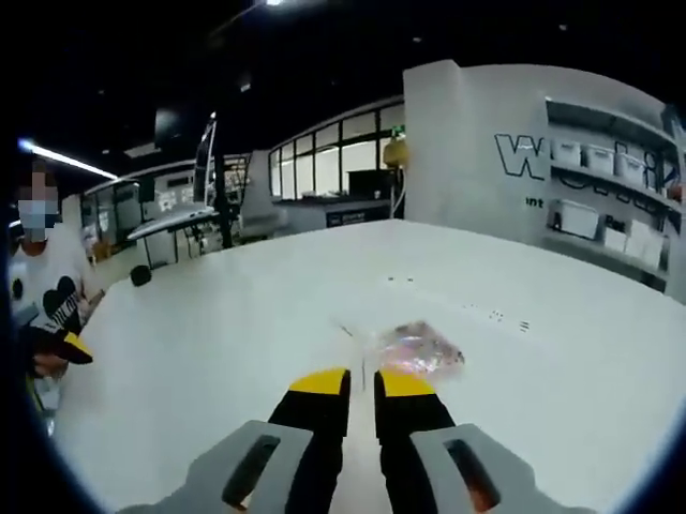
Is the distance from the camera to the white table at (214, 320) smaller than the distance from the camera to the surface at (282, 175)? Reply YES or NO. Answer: YES
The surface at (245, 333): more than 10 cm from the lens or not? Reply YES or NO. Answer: YES
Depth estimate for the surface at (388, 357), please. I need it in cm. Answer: 21.5 cm
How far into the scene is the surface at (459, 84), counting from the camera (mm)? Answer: 1770 mm
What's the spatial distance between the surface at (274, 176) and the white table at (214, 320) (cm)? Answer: 606.4 cm
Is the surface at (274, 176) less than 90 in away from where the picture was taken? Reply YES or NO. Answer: NO
